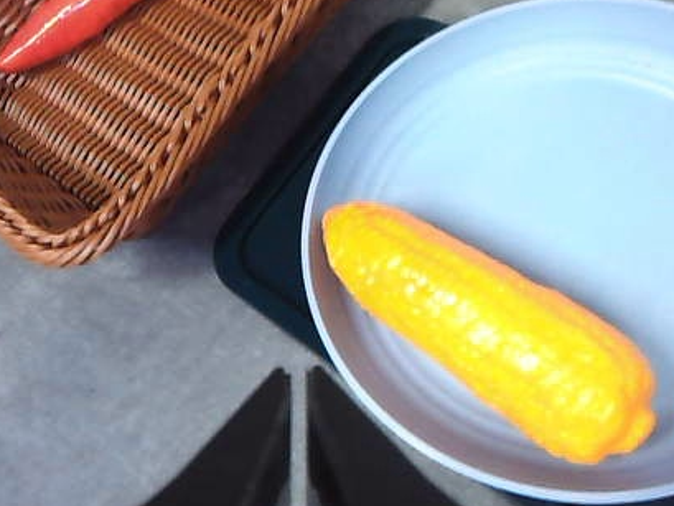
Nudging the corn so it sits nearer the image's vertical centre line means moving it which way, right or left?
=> left
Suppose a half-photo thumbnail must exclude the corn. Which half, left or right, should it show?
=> left
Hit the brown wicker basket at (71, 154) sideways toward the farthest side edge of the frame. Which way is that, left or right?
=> right
